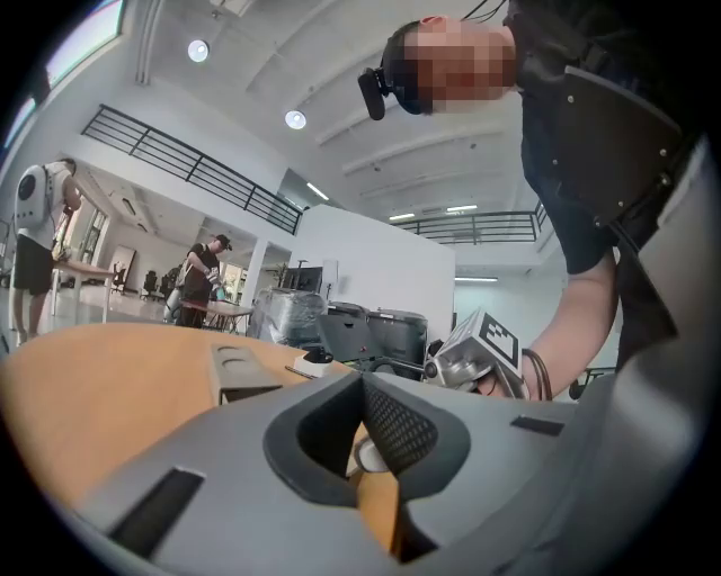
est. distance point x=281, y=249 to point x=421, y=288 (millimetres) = 4621
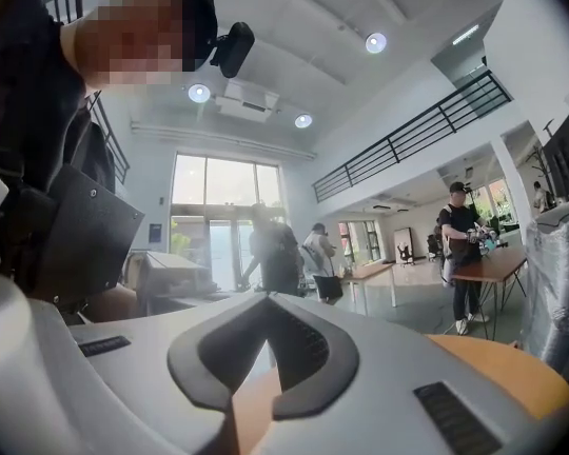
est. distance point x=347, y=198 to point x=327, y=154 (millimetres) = 2174
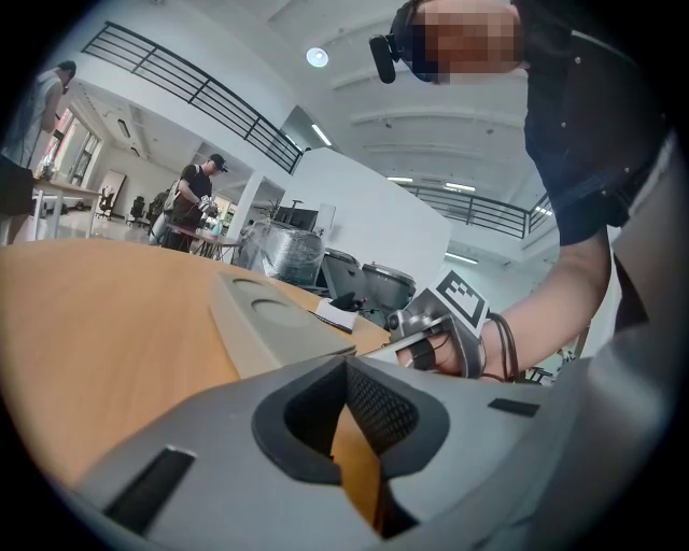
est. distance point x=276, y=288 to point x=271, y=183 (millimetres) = 5404
